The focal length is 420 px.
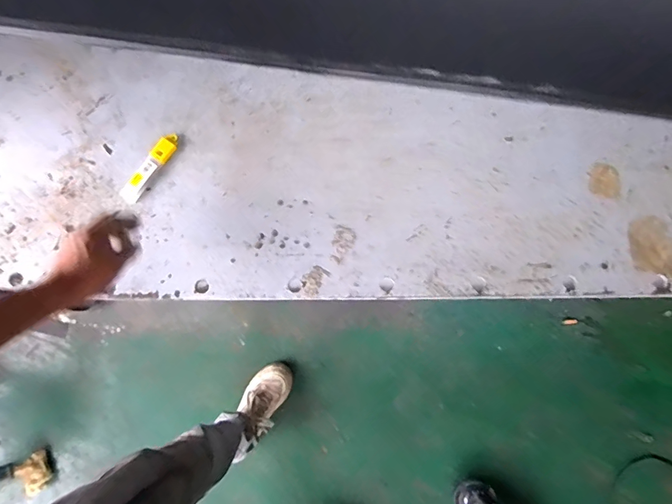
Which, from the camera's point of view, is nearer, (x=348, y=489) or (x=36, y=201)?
(x=36, y=201)

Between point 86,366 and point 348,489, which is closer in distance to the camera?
point 348,489

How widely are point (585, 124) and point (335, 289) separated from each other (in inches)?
20.79

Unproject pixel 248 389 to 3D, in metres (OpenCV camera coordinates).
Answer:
(-0.243, 0.379, 1.163)

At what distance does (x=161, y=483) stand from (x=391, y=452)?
699 mm

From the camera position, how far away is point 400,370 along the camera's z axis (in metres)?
1.156

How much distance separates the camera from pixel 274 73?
2.292 feet

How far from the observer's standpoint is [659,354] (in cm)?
120.4

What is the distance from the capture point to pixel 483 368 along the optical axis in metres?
1.111

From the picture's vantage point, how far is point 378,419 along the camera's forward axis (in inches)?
45.41

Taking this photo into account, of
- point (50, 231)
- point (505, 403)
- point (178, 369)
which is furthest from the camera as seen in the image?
point (178, 369)

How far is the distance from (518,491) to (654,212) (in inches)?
31.02

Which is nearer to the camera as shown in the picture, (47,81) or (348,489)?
(47,81)

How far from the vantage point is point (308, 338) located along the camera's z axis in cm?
119.1

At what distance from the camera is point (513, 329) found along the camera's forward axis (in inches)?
42.86

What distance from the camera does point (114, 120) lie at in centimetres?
71.2

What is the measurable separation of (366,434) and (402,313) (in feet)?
1.120

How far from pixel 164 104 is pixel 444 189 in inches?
19.17

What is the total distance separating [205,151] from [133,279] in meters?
0.237

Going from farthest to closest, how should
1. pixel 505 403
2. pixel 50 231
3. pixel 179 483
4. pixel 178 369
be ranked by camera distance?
1. pixel 178 369
2. pixel 505 403
3. pixel 50 231
4. pixel 179 483

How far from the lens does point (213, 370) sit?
4.010ft

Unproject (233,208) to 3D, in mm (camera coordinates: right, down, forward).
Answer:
(-165, -70, 681)

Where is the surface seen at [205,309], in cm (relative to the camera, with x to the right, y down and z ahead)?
(-38.1, 16.7, 122.8)
